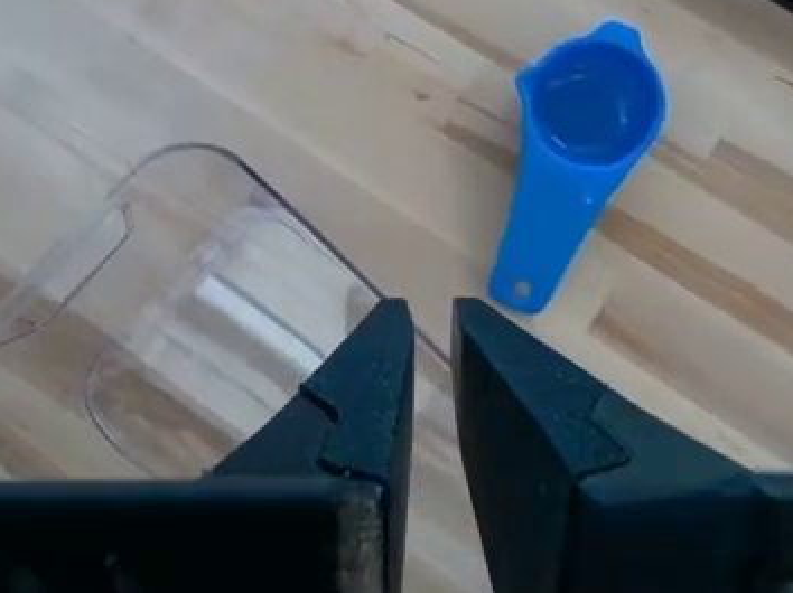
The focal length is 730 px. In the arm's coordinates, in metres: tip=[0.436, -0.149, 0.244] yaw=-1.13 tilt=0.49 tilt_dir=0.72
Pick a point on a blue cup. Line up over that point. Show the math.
Blue cup: at (579, 137)
Where the gripper would land: (467, 299)
Offset right in the picture ≈ 0.053 m
Offset up in the picture ≈ 0.075 m
Picture right, in the arm's axes = (cos(yaw), sin(yaw)) = (cos(-1.13), sin(-1.13)) = (0.427, -0.904)
Picture up, in the arm's axes = (-sin(yaw), cos(yaw)) = (0.904, 0.427)
Move = offset right * picture right + offset up * picture up = 0.053 * (0.427, -0.904) + 0.075 * (0.904, 0.427) = (0.090, -0.016) m
Target = tip + move = (0.436, -0.149) + (0.090, -0.016) = (0.526, -0.165) m
Length of the move = sqrt(0.090^2 + (-0.016)^2) = 0.091 m
Lined up already (within 0.02 m)? 0.091 >= 0.02, so no
